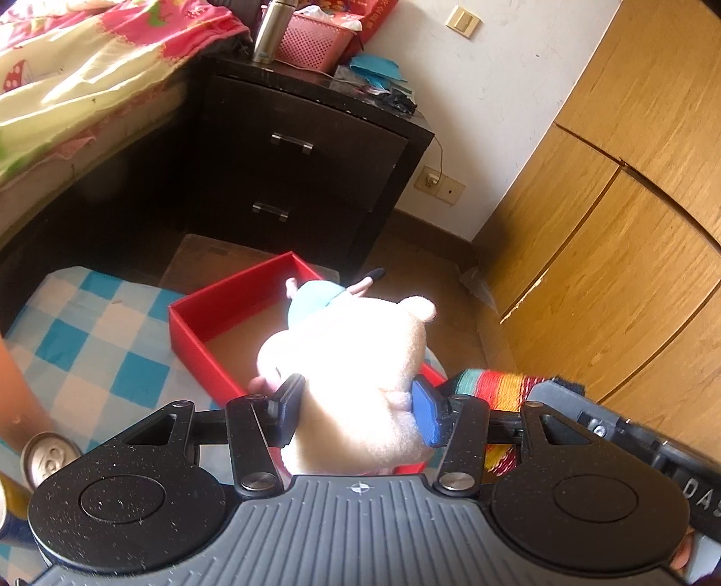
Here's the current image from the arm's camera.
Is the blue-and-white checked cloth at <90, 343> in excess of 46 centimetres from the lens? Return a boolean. False
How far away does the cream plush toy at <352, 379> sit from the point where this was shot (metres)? I'd estimate 0.131 metres.
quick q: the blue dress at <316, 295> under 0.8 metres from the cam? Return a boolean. True
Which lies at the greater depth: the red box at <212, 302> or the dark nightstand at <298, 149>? I think the dark nightstand.
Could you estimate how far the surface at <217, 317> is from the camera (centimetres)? Depth: 36.1 centimetres.
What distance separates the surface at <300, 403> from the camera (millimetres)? Around 123 millimetres.
